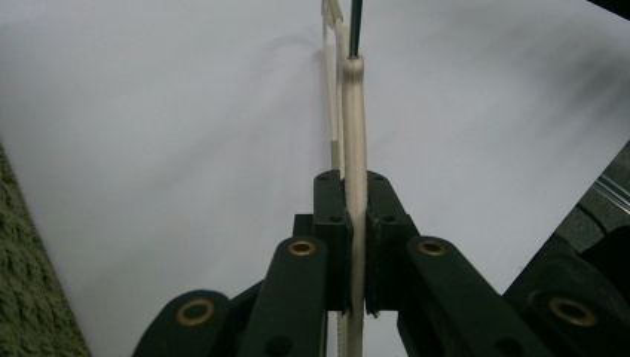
What depth would a depth sensor at the camera report for pixel (76,292)?
=> Roughly 0.177 m.
Can you tell me whether pixel (498,207) or pixel (223,20) is closer to the camera?
=> The closer one is pixel (498,207).
Work out how far pixel (342,213) is from the camera's viewpoint.
=> Roughly 0.082 m.
How far off is pixel (260,61) from whoever took this picture?
=> 0.294 m from the camera.
Where along the depth axis is pixel (69,87), counting from the camera?
=> 0.255 m or so.
I'd like the distance from the camera to pixel (571,107).
=> Its depth is about 0.303 m.
